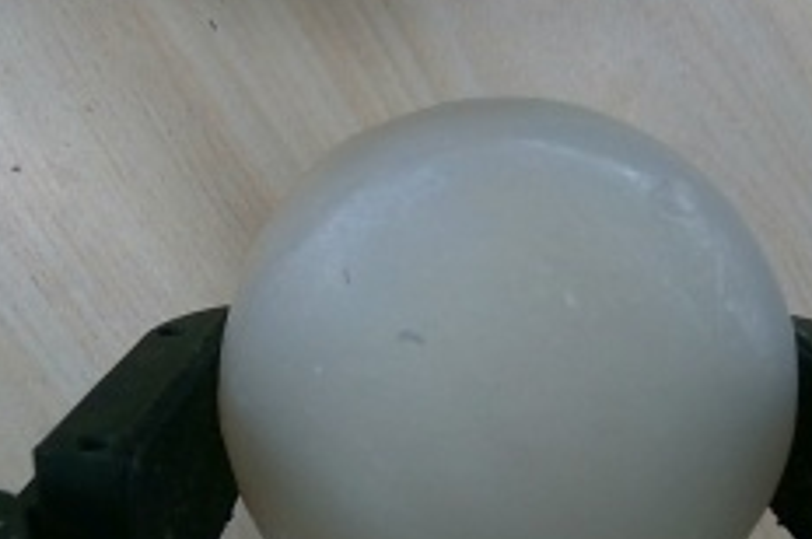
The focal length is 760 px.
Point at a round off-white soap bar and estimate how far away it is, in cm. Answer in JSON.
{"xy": [509, 369], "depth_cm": 7.4}
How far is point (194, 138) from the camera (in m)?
0.139
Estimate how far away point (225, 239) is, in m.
0.142
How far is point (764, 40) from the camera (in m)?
0.148
